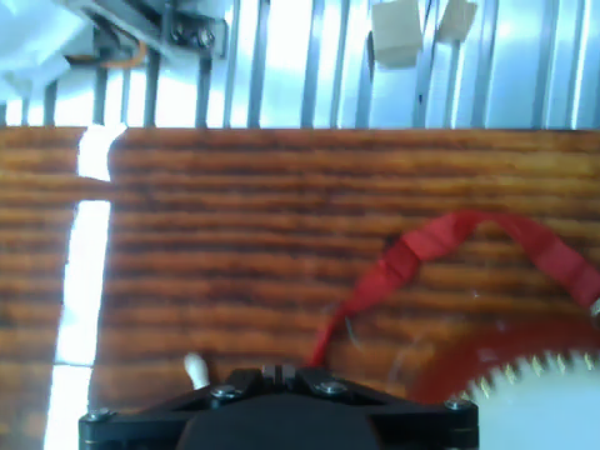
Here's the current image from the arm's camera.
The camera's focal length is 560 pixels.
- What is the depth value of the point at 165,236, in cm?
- 42.4 cm.
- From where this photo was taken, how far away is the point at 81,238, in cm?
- 43.1 cm.
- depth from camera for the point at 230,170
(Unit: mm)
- 416 mm.
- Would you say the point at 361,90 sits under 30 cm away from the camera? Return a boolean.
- False
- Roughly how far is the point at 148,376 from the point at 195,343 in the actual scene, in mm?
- 46 mm.
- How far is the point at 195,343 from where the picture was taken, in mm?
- 423 mm.
